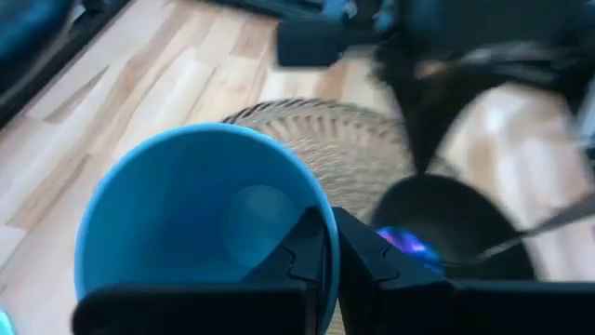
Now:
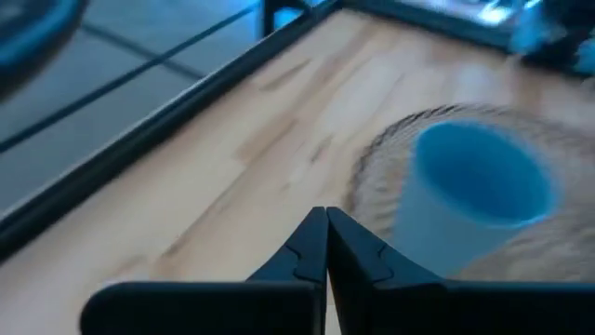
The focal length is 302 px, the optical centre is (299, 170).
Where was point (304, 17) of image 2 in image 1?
[97, 11]
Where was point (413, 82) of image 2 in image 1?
[223, 79]
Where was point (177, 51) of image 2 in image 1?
out of view
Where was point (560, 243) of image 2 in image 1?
hidden
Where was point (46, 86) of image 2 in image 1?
out of view
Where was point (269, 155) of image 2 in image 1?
[57, 208]
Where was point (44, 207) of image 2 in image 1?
out of view
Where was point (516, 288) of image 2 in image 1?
on the gripper
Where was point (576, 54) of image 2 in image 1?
[371, 28]
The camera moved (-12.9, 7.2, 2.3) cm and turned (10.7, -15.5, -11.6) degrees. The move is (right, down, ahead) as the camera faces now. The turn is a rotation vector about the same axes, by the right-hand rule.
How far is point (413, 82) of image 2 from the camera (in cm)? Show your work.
Match in image 1: (223, 79)
Lens distortion: small
With the camera's turn undone = (223, 79) rotated by (-10.7, 15.5, 11.6) degrees = (320, 135)
Parallax in x = 320 - 413 = -93 px
Pixels from centre = 320 - 299 = 21 px
Depth = (focal length × move right - pixels from centre × move ahead) / parallax = (302 × (-12.9) - 21 × 2.3) / (-93) = (-3895.8 - 48.3) / (-93) = -3944.1 / (-93) = 42.4 cm
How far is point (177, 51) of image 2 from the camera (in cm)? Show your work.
Match in image 1: out of view, so can't triangulate
Depth by eye ≈ 204.3 cm
